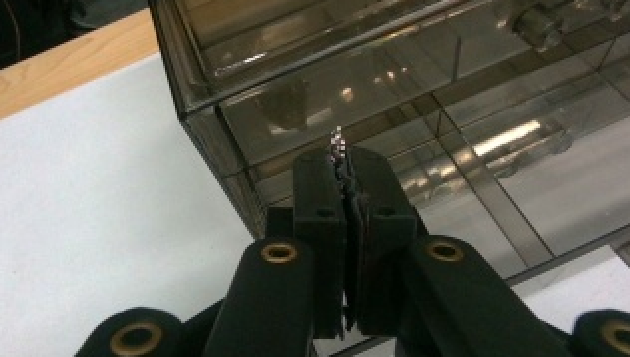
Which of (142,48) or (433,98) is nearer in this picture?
(433,98)

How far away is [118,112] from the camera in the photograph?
267mm

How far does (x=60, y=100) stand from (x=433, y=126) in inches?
9.82

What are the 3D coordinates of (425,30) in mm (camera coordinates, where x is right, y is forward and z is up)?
(31, 121, 41)

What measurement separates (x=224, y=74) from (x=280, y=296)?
6.9 cm

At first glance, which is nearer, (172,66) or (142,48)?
(172,66)

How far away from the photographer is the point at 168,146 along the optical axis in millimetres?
245

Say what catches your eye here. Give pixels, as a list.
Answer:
- smoky clear plastic drawer box (429, 80)

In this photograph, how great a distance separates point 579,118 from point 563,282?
0.070 meters

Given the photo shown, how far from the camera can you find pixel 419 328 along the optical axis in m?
0.073

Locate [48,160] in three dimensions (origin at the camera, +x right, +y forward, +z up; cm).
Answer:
(-16.2, 25.4, 1.1)

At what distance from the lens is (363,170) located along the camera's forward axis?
0.095 meters

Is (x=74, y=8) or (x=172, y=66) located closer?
(x=172, y=66)

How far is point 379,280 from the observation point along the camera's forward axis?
8.3cm

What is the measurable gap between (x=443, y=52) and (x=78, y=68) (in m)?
0.305

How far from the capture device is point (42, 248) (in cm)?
22.0

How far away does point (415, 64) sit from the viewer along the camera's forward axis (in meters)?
0.130

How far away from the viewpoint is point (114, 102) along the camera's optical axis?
27.3 cm
